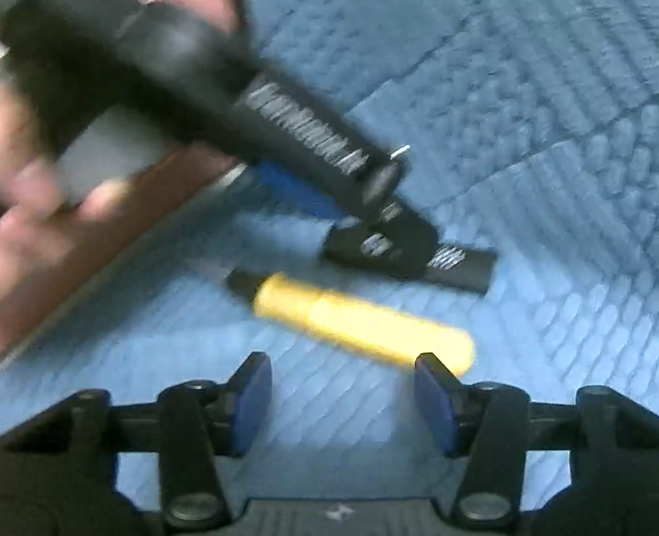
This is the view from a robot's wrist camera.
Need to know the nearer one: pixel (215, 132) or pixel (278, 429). I'd say pixel (215, 132).
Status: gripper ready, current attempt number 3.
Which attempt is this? Attempt 3
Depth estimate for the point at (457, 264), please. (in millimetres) It's about 194 millimetres away.
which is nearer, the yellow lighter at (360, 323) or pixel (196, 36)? I'd say pixel (196, 36).
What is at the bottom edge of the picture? It is a black gripper with two jaws.
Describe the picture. A hand holds a black device with white lettering over a blue quilted cloth, where a yellow-handled object with a dark tip lies in front of an open black gripper.
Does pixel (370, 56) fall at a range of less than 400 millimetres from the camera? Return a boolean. True
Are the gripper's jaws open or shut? They are open.
